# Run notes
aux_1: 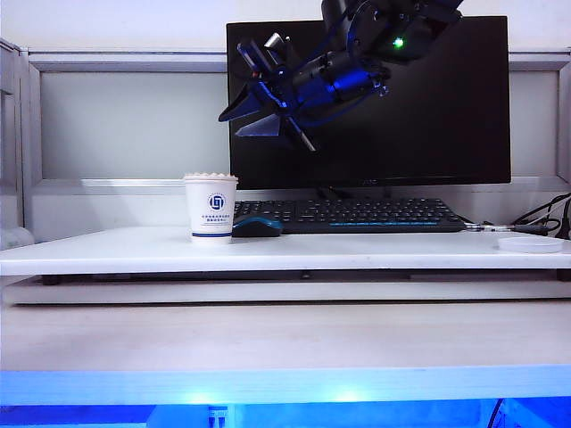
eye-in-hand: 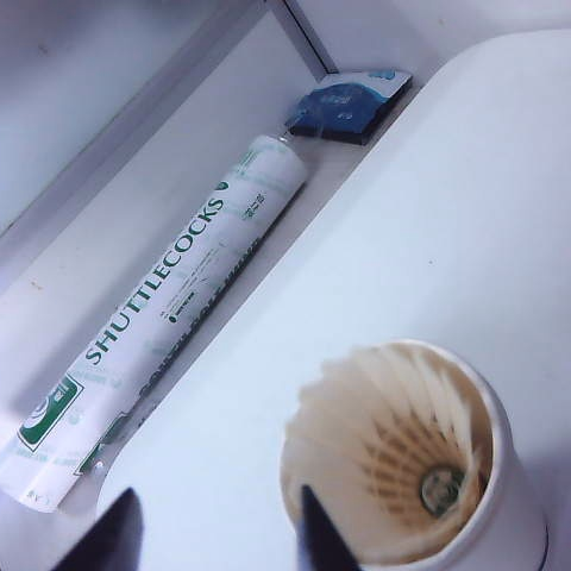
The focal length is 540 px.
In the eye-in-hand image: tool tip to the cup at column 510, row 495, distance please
3.8 in
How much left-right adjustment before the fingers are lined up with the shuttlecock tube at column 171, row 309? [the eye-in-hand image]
3.6 in to the left
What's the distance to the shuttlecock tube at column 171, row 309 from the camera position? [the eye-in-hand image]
19.6 in
